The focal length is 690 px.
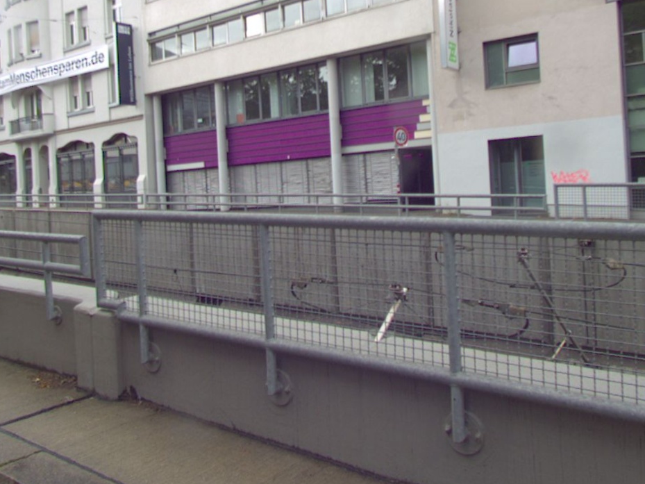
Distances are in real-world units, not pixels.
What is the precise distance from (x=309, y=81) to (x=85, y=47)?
13573mm

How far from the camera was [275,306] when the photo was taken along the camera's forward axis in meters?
14.3

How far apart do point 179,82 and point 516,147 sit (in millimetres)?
15456

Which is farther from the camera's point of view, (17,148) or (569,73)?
(17,148)

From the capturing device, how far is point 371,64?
27.2 meters

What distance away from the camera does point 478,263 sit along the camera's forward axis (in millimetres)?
11441

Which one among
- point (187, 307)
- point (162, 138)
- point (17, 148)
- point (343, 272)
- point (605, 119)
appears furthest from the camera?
point (17, 148)

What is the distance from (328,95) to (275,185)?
490 cm

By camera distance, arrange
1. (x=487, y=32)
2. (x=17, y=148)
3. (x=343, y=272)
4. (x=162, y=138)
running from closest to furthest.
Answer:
(x=343, y=272) → (x=487, y=32) → (x=162, y=138) → (x=17, y=148)

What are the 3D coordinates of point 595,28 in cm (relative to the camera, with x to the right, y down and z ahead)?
(824, -630, 2125)

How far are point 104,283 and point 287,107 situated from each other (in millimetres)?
14402

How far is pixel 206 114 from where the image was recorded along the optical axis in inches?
1444

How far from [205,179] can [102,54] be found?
913 cm

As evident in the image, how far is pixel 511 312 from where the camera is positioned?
11.2 metres

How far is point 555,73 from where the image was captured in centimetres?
2204

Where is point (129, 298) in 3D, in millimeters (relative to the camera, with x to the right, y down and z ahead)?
(-4816, 1388, 17084)

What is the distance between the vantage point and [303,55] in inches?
1082

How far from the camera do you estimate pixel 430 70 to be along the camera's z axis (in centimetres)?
2462

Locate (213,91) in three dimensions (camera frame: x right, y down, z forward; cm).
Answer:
(-536, -720, 3337)

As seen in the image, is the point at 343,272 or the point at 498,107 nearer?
the point at 343,272

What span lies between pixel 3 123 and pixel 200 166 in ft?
57.9

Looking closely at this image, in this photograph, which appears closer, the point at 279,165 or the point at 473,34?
the point at 473,34

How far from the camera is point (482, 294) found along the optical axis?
37.7ft
